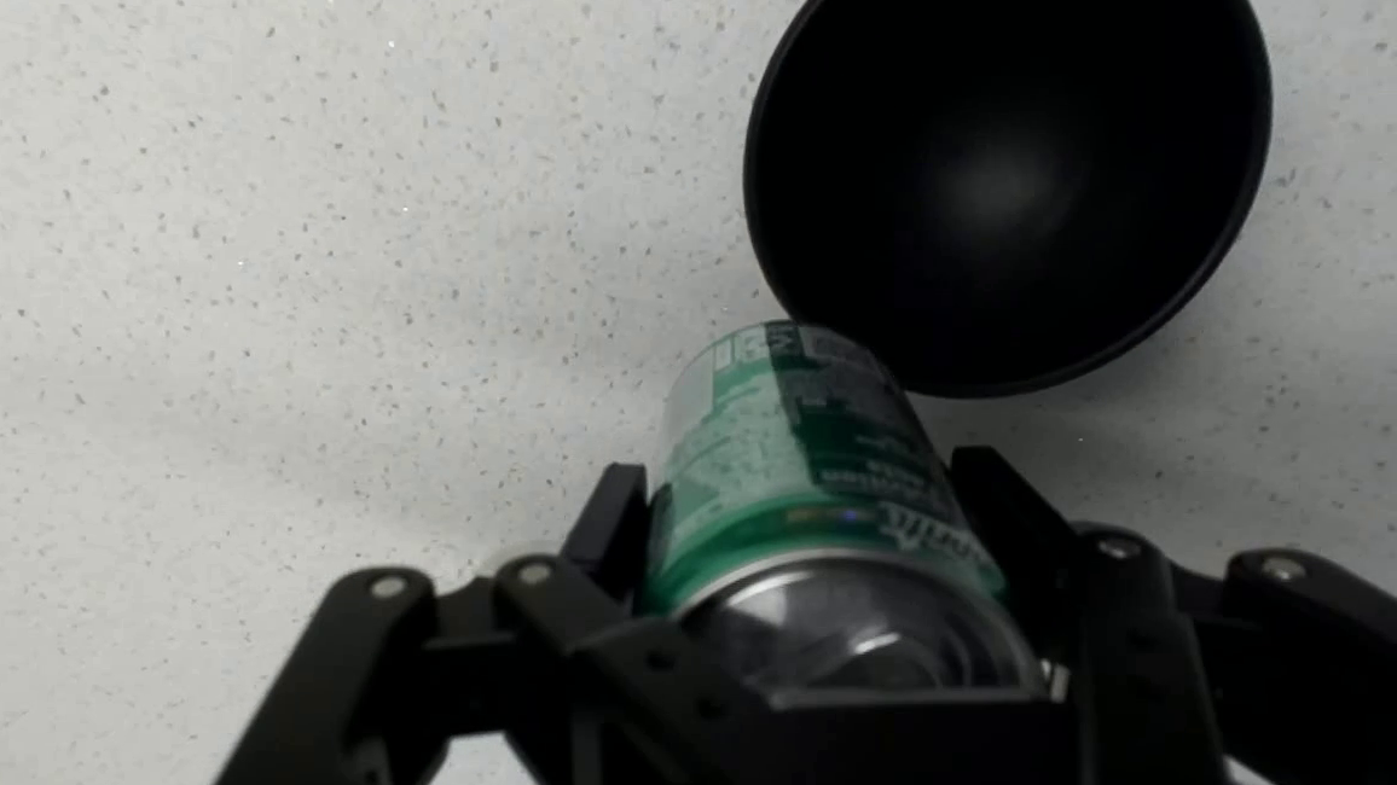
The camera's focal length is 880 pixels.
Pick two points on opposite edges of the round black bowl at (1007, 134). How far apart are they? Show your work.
True size ≈ 12.4 cm
Edges: (745, 187), (1256, 187)
Size in pixels = 1256 - 745 = 511 px
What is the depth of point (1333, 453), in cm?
29.6
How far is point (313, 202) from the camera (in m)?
0.304
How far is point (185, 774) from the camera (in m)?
0.422
